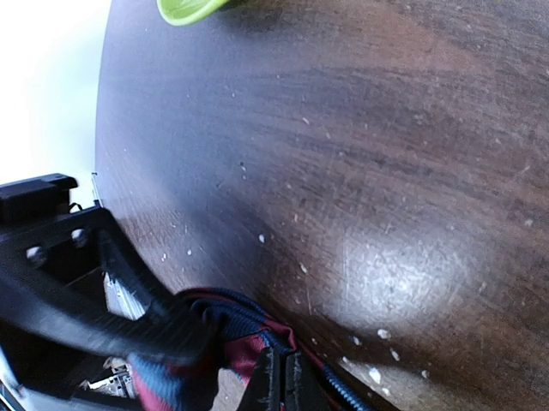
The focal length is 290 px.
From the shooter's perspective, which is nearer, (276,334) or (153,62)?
(276,334)

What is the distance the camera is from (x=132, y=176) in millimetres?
254

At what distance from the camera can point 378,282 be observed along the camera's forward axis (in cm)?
7.0

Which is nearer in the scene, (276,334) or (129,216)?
(276,334)

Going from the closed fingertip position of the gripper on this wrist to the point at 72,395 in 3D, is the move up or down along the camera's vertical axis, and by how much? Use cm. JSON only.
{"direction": "down", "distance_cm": 1.9}

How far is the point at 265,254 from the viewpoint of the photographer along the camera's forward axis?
10.5cm

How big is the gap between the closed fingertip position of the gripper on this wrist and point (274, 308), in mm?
20

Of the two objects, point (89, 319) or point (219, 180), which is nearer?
point (89, 319)

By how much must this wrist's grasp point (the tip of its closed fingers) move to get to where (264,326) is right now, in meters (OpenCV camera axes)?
(-0.007, -0.009, 0.010)

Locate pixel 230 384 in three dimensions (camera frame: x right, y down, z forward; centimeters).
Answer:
(-2.9, 10.9, 15.0)

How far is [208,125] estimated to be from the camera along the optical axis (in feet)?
0.42

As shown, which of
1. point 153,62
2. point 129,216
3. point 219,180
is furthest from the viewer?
point 129,216

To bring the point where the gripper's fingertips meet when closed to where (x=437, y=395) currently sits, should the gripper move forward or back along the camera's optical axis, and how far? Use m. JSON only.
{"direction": "back", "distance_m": 0.035}

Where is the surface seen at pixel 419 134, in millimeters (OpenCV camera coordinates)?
(31, -15, 58)

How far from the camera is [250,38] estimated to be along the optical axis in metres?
0.10

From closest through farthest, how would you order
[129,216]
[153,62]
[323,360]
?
[323,360], [153,62], [129,216]

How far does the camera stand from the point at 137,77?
0.739 feet

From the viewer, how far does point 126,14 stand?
277 mm

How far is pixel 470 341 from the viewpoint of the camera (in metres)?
0.05

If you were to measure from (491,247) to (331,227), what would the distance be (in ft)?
0.14

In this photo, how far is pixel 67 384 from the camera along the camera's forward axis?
79 mm

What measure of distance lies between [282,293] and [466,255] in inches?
2.55

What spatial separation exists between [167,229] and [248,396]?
0.14 metres

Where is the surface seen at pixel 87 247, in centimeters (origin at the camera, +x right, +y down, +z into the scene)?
(-7.4, 1.7, 9.6)

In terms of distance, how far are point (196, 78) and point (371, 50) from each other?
10.0 cm

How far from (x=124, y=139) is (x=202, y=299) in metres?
0.23

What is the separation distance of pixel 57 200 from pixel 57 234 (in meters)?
0.03
